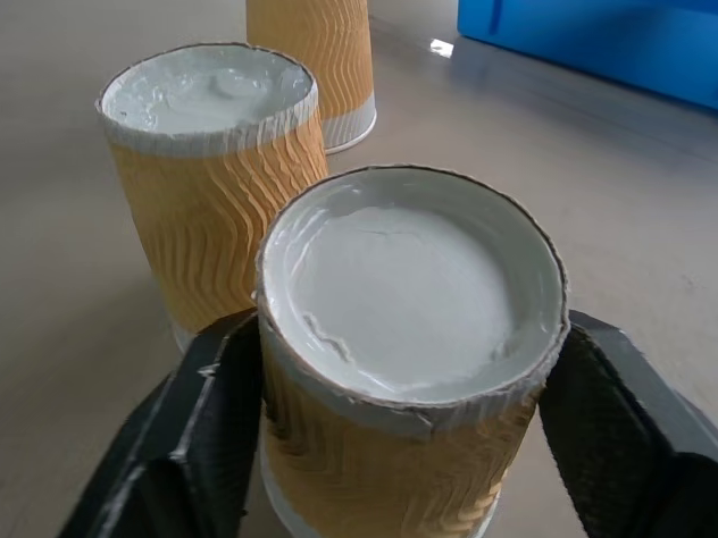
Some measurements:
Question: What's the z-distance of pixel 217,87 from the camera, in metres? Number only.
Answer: 0.112

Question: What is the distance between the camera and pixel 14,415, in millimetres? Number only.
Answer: 136

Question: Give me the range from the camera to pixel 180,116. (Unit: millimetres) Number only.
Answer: 105

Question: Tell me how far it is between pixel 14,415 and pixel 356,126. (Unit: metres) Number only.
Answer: 0.176

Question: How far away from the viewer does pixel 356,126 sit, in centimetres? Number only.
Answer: 21.6

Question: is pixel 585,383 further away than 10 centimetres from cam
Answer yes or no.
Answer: No.

